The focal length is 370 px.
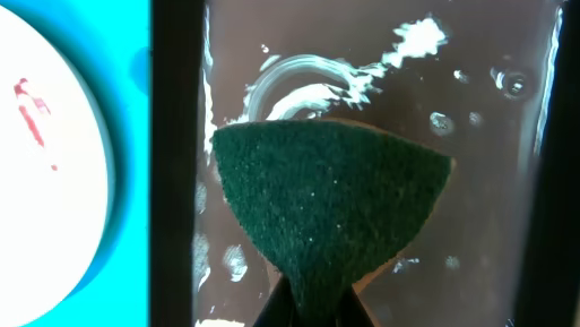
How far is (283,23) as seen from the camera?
183 mm

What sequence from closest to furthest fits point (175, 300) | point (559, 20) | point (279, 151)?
point (279, 151)
point (559, 20)
point (175, 300)

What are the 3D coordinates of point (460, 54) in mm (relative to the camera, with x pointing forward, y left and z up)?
(171, -82, 52)

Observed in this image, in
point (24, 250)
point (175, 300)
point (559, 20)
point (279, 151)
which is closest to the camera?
point (279, 151)

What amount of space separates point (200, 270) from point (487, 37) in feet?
0.63

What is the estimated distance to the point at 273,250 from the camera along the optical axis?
0.262ft

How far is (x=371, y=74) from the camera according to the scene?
0.589ft

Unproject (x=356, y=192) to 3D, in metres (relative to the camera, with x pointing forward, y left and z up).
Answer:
(0.079, -0.015, -0.006)

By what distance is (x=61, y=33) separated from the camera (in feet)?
0.67

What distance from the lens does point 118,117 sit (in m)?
0.21

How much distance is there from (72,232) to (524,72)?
254 millimetres

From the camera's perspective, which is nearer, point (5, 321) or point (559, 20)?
point (559, 20)

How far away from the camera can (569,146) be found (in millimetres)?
154

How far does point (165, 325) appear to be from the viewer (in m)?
0.19

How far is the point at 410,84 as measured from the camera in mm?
177

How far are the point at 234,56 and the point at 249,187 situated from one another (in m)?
0.12

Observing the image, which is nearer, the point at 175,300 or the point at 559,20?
the point at 559,20

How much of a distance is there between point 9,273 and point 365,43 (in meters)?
0.24

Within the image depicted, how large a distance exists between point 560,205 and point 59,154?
0.26 m

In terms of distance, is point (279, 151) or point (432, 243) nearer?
point (279, 151)

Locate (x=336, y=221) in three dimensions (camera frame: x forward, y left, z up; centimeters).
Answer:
(7.7, -1.0, -1.2)

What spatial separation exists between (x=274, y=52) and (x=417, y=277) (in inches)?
5.48

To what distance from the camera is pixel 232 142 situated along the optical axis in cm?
9.3
